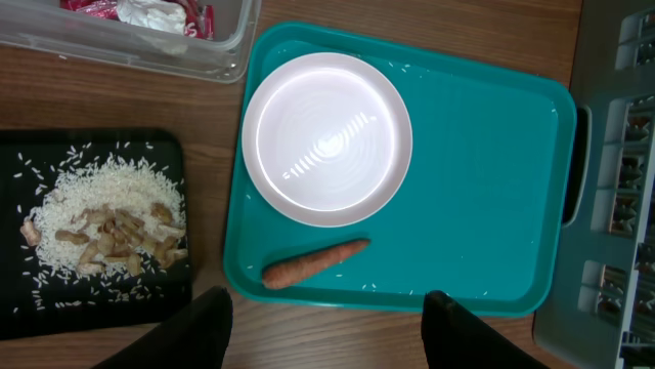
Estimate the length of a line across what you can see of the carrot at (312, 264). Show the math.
Actual size ≈ 11.8 cm
Edge pixels: (263, 281), (364, 247)
Apparent size = √((364 - 263)² + (281 - 247)²) = 107 px
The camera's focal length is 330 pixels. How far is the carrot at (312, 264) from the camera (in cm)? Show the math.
Depth = focal length × actual size / apparent size = 330 × 11.8 / 107 = 36.4 cm
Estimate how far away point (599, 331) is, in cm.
37.4
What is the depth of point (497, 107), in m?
0.416
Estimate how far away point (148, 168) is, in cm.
34.0
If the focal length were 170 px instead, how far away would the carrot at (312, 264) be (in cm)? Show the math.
Depth = focal length × actual size / apparent size = 170 × 11.8 / 107 = 18.7 cm
